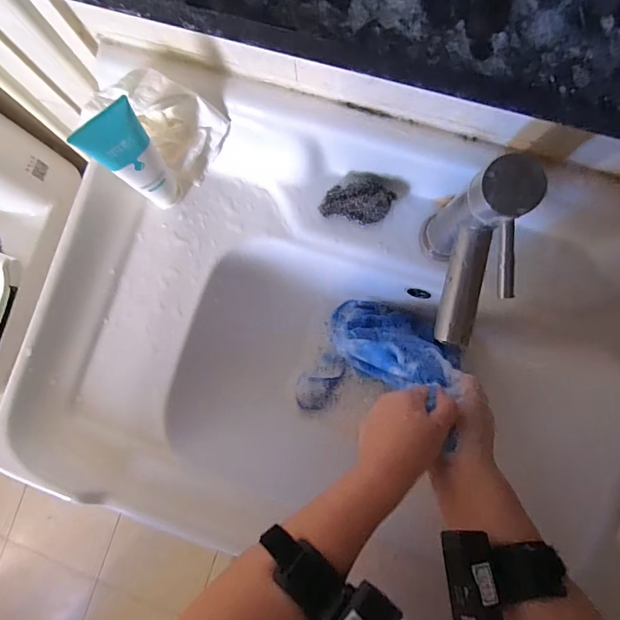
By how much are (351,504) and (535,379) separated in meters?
0.32

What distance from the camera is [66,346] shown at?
459 millimetres

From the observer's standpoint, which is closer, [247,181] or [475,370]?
[247,181]

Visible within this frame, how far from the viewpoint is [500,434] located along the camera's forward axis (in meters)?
0.56

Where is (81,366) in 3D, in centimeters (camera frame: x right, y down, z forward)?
(-26.9, 6.7, 46.9)

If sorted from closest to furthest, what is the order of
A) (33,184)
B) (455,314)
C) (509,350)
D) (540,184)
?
(540,184) → (455,314) → (509,350) → (33,184)

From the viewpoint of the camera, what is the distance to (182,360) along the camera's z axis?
1.587ft

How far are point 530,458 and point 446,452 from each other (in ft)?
0.73

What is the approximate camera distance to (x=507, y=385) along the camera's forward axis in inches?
21.82

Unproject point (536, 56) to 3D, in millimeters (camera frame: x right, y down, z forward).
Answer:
(90, -101, 173)

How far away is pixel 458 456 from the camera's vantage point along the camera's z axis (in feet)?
1.23

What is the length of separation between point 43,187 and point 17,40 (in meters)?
0.35

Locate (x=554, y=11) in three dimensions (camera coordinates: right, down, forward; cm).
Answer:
(9.7, -12.0, 17.5)

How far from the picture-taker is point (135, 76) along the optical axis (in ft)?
1.29

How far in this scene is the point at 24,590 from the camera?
1216mm

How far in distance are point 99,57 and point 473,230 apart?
1.384ft

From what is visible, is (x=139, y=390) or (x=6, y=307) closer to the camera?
(x=139, y=390)

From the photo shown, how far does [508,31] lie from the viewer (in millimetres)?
174

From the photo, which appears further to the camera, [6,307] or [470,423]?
[6,307]

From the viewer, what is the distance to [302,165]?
1.533 feet

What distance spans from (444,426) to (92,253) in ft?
1.38

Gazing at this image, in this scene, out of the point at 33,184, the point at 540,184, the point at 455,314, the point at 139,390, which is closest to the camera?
the point at 540,184

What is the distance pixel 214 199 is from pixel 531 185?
0.33m
